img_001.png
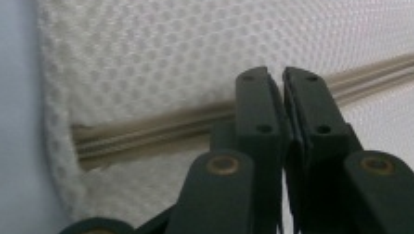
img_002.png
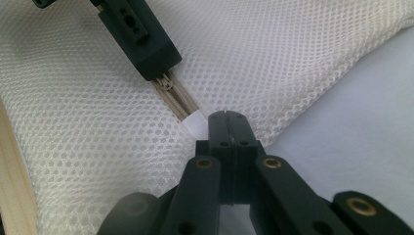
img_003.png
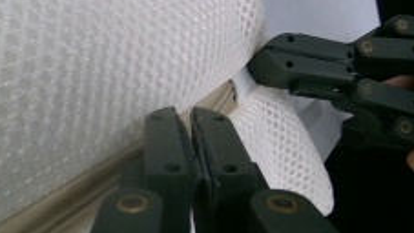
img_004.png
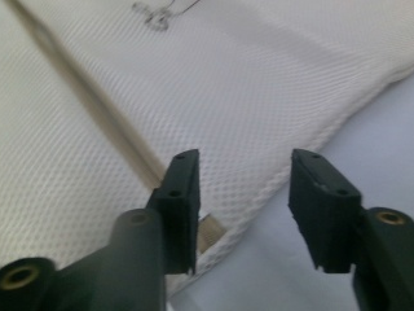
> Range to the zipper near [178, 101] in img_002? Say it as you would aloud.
Four inches
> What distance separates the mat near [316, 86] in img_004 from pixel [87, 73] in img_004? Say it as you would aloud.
Six inches
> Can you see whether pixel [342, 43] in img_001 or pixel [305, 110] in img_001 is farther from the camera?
Pixel [342, 43] in img_001
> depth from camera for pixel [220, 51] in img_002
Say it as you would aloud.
Six inches
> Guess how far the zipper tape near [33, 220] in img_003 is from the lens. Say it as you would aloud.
Three inches
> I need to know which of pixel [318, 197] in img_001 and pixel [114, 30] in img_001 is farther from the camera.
Pixel [114, 30] in img_001
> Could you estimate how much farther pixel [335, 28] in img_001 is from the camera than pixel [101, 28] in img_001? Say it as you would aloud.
Three inches
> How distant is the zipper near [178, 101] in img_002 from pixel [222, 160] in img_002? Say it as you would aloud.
Two inches
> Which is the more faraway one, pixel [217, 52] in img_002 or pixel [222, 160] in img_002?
Pixel [217, 52] in img_002
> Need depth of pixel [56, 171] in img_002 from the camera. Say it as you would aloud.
Three inches
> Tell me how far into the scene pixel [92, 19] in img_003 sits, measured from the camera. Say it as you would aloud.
Four inches
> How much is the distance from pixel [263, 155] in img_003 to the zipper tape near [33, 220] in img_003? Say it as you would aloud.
Five inches
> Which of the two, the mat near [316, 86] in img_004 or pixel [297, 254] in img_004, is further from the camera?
The mat near [316, 86] in img_004
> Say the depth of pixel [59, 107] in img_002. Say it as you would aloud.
Four inches
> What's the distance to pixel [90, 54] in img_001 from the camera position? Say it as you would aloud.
Five inches
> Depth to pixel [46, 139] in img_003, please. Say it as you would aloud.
Three inches
